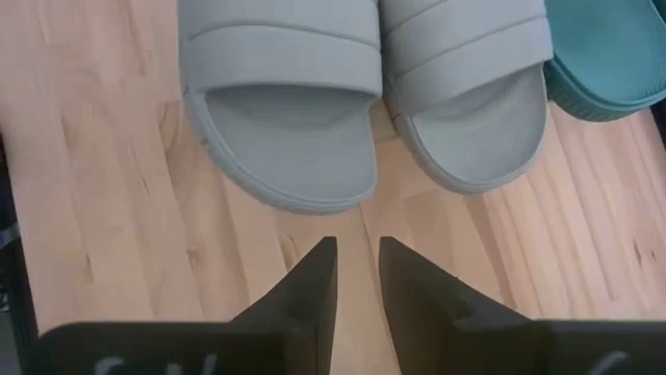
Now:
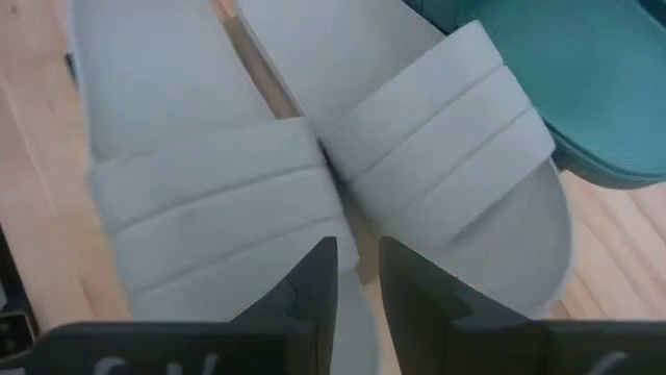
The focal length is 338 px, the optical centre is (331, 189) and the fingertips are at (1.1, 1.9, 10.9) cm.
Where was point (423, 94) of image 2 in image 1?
out of view
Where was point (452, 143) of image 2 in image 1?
[478, 17]
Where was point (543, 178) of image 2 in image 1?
[534, 90]
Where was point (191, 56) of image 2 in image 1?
out of view
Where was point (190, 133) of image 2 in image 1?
out of view
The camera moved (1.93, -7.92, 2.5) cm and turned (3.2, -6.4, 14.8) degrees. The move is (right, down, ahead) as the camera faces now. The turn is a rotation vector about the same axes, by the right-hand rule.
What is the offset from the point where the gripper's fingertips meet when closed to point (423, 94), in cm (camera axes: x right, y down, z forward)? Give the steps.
In image 1: out of view, so can't triangulate
Estimated depth ≈ 14.6 cm
Right of the camera = (x - centre x) × depth / focal length = (423 - 331) × 14.6 / 338 = 4.0 cm
Down from the camera = (y - centre y) × depth / focal length = (94 - 189) × 14.6 / 338 = -4.1 cm
Offset = (right, down, depth) - fingertips = (4.0, -4.1, 14.6) - (1.1, 1.9, 10.9) = (2.9, -6.0, 3.7) cm
Between the fingers? no
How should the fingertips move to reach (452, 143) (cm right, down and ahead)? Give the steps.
In image 1: (478, 17)
Lens distortion: small
With the camera's turn undone = (478, 17) rotated by (-3.2, 6.4, -14.8) degrees = (471, -4)
Parallax in y = -4 - 143 = -147 px
Pixels from centre = -4 - 189 = -193 px
Depth = (focal length × move down - pixels from centre × move ahead) / parallax = (338 × (-7.92) - (-193) × 2.5) / (-147) = (-2676.96 - (-482.5)) / (-147) = -2194.46 / (-147) = 14.9 cm
Right of the camera = (x - centre x) × depth / focal length = (452 - 331) × 14.9 / 338 = 5.3 cm
Down from the camera = (y - centre y) × depth / focal length = (143 - 189) × 14.9 / 338 = -2.0 cm
Offset = (right, down, depth) - fingertips = (5.3, -2.0, 14.9) - (1.1, 1.9, 10.9) = (4.2, -3.9, 4.0) cm
Between the fingers? no
